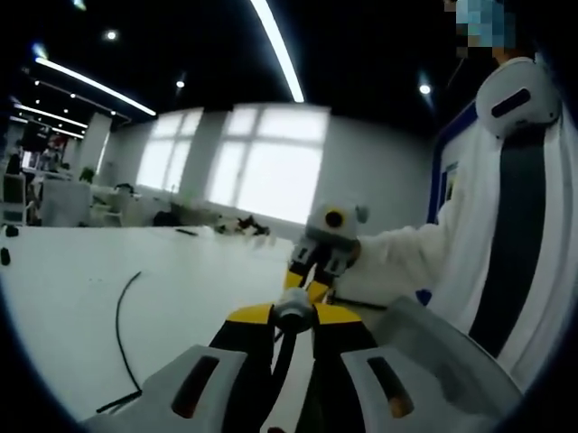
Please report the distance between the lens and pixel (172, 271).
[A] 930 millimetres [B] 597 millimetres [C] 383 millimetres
B
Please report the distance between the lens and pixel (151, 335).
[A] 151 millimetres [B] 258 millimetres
B
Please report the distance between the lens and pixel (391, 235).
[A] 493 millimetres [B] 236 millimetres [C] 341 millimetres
C
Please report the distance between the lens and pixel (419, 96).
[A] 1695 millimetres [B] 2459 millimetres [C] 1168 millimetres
A
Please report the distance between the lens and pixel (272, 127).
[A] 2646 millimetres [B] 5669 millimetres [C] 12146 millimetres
A
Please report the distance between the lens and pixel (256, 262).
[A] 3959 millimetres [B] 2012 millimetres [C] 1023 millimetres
C
